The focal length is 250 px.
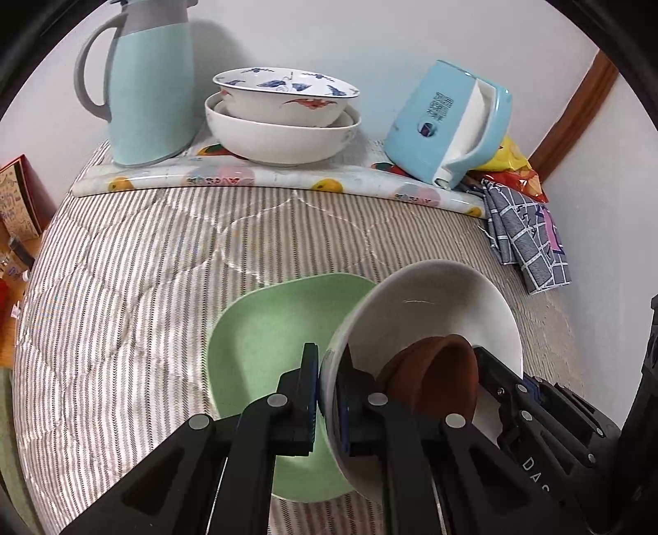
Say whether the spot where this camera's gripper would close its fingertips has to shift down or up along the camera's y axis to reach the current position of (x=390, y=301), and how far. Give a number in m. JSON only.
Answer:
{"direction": "up", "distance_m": 0.027}

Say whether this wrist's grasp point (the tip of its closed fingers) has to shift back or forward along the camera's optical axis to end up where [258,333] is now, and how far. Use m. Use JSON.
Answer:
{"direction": "forward", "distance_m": 0.039}

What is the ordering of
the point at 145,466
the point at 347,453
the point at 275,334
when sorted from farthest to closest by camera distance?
the point at 275,334 → the point at 347,453 → the point at 145,466

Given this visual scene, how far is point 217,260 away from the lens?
0.211 metres

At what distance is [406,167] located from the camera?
13.69 inches

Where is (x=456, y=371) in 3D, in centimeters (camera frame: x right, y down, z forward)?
(7.3, 4.8, 12.2)

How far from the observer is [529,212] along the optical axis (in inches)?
13.22

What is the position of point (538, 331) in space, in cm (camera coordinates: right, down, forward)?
(33.7, 7.3, 28.9)

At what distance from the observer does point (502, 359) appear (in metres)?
0.124

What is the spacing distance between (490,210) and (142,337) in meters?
0.477

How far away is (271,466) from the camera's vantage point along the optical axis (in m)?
0.058

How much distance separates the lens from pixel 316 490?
0.114 metres

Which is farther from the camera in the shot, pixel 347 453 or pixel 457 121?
pixel 457 121

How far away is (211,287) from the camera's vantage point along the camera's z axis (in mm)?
199

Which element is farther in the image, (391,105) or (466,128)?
(391,105)

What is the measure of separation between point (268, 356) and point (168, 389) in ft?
0.276

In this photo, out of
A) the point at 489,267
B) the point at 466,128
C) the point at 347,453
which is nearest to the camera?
the point at 347,453

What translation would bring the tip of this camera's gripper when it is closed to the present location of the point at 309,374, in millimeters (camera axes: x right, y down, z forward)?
(-5, -1, -39)

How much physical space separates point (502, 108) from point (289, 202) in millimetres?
296

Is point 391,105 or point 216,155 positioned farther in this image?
point 391,105

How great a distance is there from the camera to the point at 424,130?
0.292 m

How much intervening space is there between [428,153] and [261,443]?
385 millimetres

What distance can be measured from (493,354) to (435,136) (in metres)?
0.304

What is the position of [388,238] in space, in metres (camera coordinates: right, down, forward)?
(0.072, -0.054, 0.279)

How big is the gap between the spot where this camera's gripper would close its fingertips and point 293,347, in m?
0.052

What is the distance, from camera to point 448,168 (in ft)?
1.011

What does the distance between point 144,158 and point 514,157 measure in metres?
0.633
